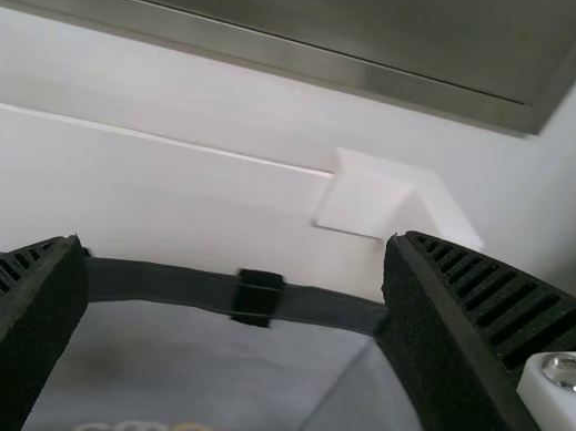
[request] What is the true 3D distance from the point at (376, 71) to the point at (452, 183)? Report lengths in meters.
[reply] 0.219 m
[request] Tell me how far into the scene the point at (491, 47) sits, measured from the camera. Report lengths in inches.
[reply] 18.4 in
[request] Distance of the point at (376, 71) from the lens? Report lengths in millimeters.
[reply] 474 mm
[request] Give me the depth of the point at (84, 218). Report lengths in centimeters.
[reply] 37.3 cm
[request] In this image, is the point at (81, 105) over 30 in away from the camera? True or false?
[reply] false
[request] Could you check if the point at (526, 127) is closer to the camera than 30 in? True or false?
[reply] true
